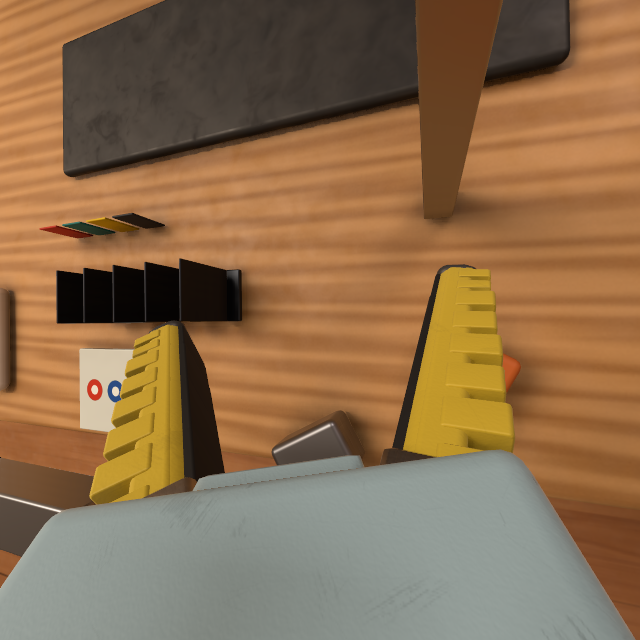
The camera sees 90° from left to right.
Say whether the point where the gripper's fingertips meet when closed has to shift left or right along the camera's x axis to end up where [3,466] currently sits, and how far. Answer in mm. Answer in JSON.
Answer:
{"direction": "left", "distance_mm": 193}

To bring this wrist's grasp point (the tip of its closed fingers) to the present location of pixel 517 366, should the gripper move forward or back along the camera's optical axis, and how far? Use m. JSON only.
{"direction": "forward", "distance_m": 0.142}

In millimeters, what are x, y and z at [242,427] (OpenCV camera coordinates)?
(-105, 146, 429)

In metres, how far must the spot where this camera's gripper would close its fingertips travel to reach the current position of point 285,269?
0.28

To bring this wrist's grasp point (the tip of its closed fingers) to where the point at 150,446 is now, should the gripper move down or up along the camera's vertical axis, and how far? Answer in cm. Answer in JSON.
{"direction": "down", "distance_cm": 3.0}

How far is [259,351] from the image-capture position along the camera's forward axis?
42.1cm

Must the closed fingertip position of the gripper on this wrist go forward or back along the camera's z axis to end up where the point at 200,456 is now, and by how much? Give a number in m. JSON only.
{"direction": "back", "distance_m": 0.061}

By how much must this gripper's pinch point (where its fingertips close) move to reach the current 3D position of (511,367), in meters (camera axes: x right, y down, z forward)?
(0.175, 0.041, 0.142)

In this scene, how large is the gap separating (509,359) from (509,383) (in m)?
0.02

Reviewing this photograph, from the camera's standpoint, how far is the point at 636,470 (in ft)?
0.96

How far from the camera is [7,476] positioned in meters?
0.18

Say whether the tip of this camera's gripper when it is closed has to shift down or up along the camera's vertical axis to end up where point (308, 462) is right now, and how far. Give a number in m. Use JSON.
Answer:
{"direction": "down", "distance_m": 0.025}

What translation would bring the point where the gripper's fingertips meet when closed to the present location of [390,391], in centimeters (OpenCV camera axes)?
(8.5, 8.2, 22.5)

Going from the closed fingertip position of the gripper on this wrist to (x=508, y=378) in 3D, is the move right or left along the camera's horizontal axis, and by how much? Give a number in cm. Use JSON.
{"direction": "right", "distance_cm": 17.3}

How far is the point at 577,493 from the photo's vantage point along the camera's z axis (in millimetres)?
308

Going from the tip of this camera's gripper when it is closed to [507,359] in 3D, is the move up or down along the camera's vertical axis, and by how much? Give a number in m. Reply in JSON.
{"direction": "down", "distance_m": 0.035}

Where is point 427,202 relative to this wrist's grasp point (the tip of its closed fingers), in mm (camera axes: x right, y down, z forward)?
(107, -113, 161)

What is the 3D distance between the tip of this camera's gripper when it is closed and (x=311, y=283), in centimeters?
26.1
